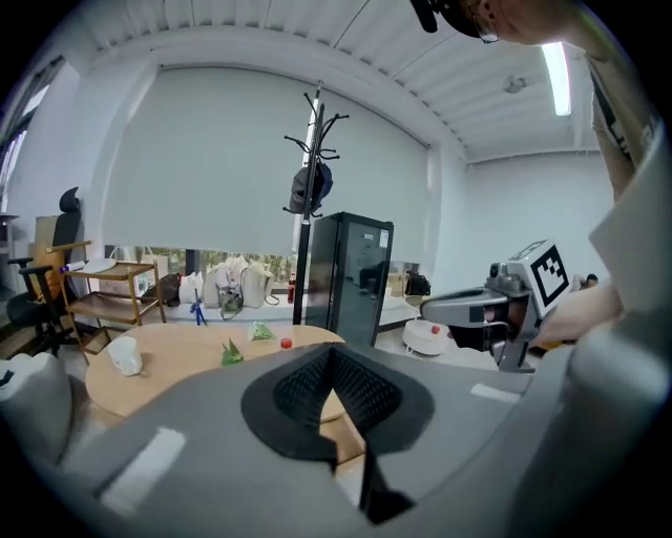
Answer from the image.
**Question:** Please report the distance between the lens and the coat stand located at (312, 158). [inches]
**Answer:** About 29.7 inches

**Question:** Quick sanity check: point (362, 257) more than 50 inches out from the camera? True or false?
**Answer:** False

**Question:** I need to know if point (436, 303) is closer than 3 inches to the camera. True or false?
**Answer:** False

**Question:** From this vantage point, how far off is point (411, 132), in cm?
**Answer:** About 168.4 centimeters

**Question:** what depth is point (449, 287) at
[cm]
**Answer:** About 219.7 centimeters

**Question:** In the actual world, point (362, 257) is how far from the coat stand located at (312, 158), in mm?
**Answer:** About 618 millimeters

